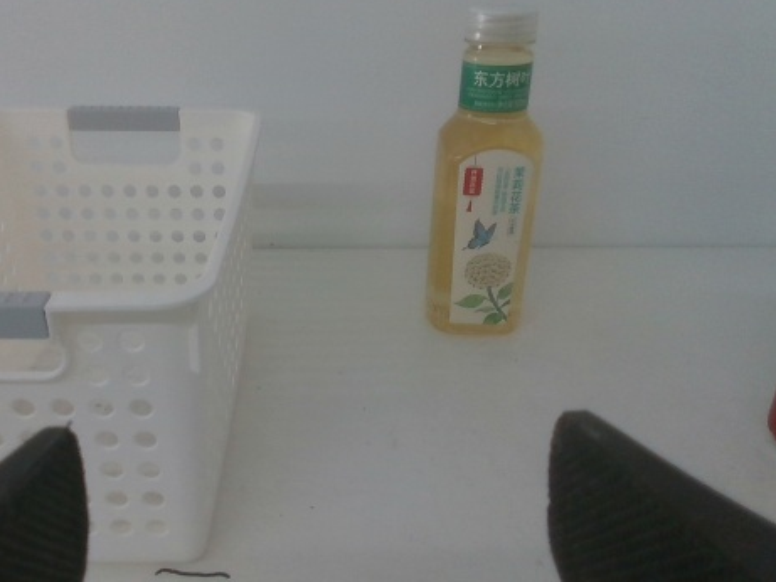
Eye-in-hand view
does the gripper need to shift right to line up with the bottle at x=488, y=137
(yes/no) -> yes
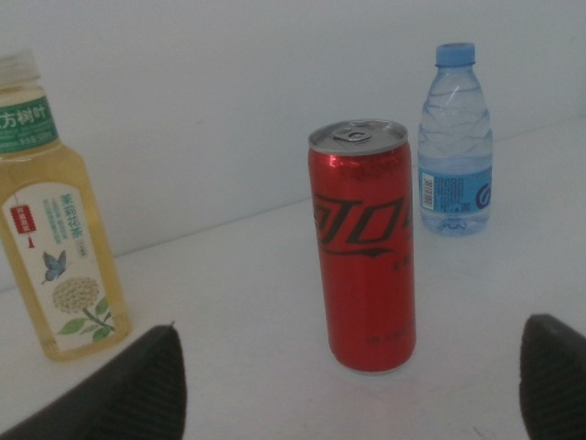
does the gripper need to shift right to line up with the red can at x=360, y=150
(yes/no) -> yes
